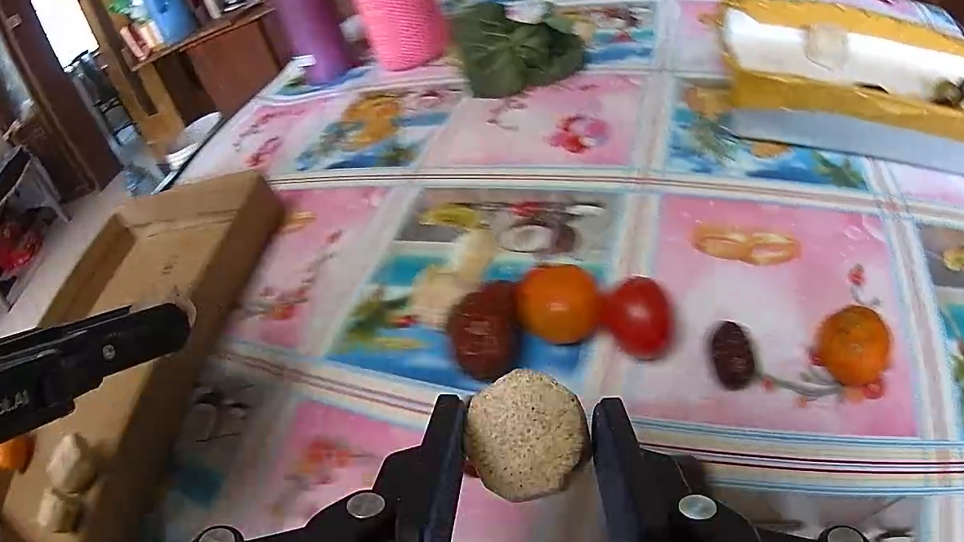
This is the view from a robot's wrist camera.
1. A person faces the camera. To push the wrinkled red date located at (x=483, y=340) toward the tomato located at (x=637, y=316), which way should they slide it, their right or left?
left
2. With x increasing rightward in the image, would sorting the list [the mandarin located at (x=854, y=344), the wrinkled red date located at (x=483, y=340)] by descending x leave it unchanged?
yes
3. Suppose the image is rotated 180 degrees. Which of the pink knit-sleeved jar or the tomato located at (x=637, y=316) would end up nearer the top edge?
the tomato
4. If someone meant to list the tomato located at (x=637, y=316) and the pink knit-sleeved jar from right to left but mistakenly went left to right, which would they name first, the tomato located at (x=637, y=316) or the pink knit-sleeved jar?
the pink knit-sleeved jar
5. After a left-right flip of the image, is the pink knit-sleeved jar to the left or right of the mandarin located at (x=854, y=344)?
right
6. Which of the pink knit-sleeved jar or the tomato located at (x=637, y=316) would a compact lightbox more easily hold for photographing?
the tomato
